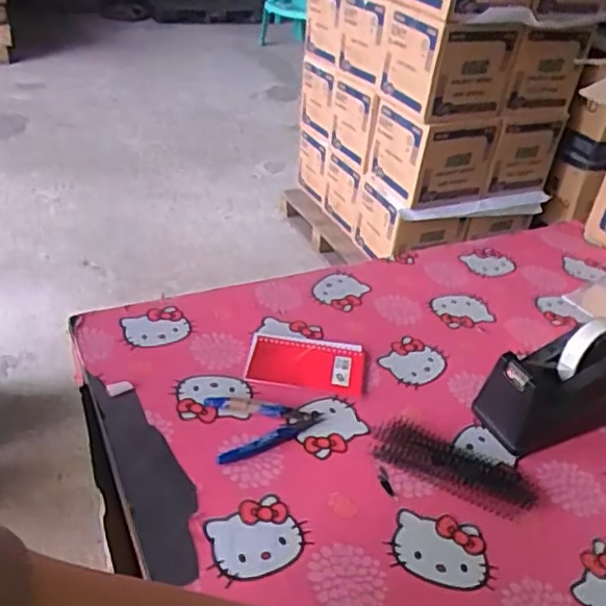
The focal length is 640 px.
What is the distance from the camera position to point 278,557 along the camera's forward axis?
1.801 feet

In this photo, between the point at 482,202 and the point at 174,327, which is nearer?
the point at 174,327

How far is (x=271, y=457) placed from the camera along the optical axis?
0.64 m

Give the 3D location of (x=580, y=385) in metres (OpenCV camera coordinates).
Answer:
(0.285, 0.085, 0.659)

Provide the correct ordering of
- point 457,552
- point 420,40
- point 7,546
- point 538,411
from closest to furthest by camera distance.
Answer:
point 7,546
point 457,552
point 538,411
point 420,40

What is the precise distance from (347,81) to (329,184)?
485 mm

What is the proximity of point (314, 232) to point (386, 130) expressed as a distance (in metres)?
0.66

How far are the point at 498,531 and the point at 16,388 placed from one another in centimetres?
175.4

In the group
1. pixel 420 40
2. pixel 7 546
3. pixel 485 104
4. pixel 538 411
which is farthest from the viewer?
pixel 485 104

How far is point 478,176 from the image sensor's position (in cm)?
243.6

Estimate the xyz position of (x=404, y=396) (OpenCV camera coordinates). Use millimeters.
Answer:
(115, 106, 728)

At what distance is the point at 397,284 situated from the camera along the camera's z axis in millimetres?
916

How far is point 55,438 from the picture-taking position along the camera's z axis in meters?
1.83

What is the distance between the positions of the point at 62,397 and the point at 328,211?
4.929 ft

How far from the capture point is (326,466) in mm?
636

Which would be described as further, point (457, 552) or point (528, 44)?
point (528, 44)

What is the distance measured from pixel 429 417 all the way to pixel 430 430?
2.1cm

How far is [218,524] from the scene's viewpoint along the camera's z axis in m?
0.56

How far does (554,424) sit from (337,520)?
25.1cm

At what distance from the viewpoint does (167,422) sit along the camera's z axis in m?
0.67

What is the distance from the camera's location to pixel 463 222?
2.43 metres

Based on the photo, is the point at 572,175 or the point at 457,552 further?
the point at 572,175

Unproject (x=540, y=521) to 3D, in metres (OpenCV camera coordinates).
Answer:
(0.223, 0.204, 0.601)
